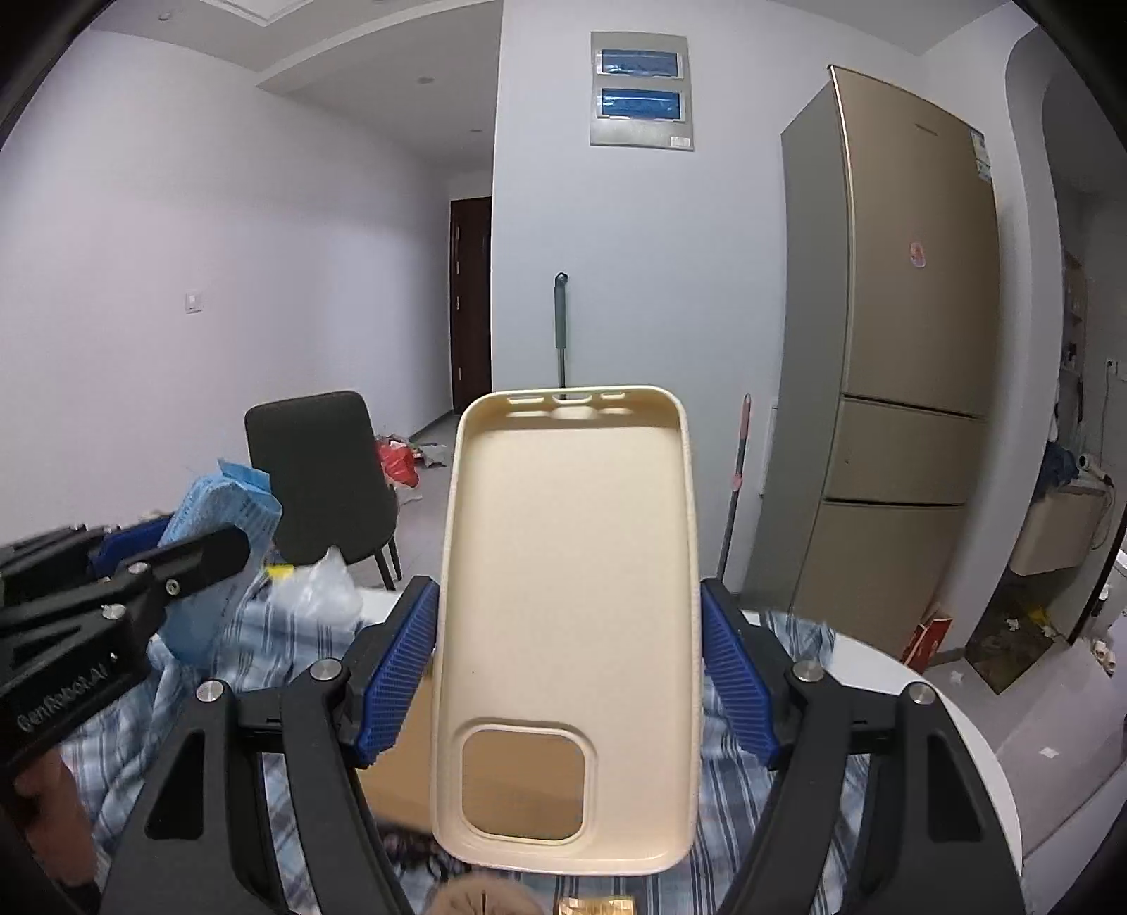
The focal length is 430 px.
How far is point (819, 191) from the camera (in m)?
0.783
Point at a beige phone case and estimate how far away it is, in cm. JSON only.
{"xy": [577, 611], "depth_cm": 11.3}
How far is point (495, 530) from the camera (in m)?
0.125
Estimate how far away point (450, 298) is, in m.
3.877
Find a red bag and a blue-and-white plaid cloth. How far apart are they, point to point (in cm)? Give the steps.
Red bag: at (396, 459), depth ≈ 244.7 cm
Blue-and-white plaid cloth: at (268, 646), depth ≈ 34.3 cm
Difference in the image plane ≈ 72.0 cm
Depth difference = 244.7 − 34.3 = 210.4 cm
Total distance = √(difference in the image plane² + depth difference²) = √(72.0² + 210.4²) = 222.4 cm
